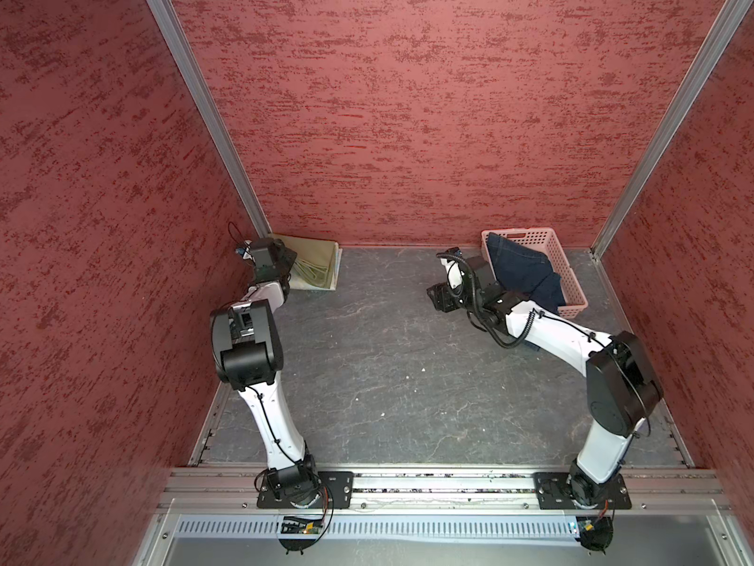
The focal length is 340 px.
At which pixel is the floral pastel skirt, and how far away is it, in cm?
(340, 251), 121.8 cm
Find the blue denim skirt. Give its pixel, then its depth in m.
(513, 260), 1.174 m
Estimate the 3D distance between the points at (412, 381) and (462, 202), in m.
0.584
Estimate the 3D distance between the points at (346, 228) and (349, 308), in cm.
30.9
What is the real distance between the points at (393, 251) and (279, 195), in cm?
41.6
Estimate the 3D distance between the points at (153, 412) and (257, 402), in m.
0.316
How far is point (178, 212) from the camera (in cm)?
79.1
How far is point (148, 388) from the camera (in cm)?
70.7
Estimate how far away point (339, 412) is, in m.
0.868
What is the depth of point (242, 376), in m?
0.564
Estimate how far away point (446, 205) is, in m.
1.126
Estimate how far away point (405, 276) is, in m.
1.159
